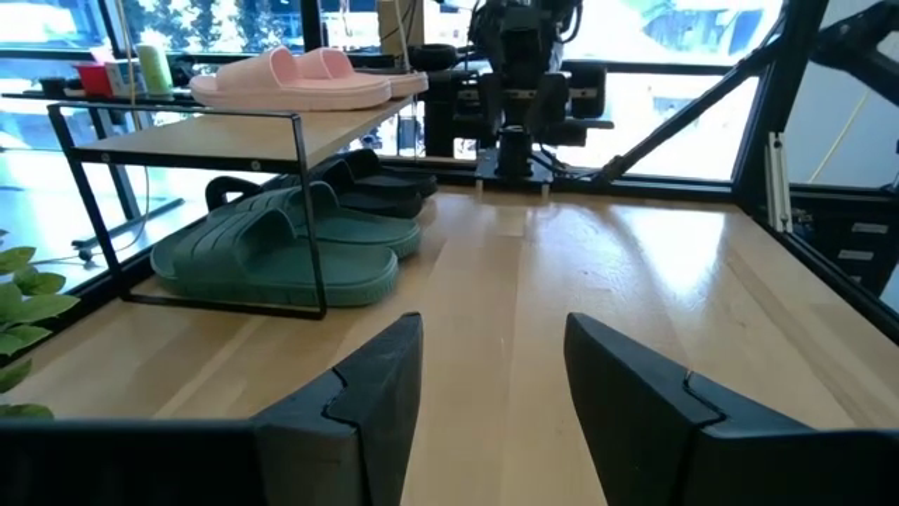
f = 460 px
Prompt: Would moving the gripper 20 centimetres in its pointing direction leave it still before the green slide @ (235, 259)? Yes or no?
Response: Yes.

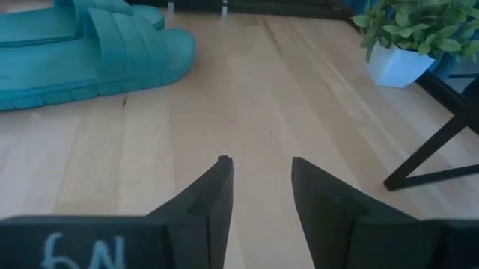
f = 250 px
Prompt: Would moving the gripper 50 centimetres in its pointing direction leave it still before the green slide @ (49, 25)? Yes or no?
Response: No.

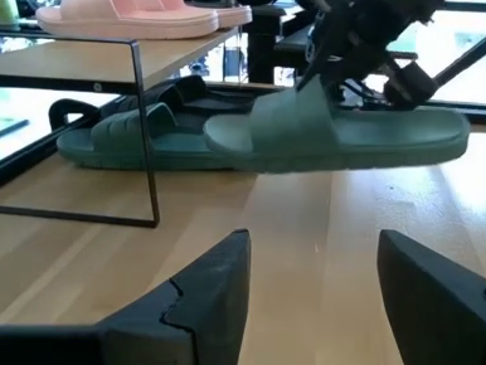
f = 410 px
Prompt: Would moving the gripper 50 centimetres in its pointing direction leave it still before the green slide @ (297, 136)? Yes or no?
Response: No.

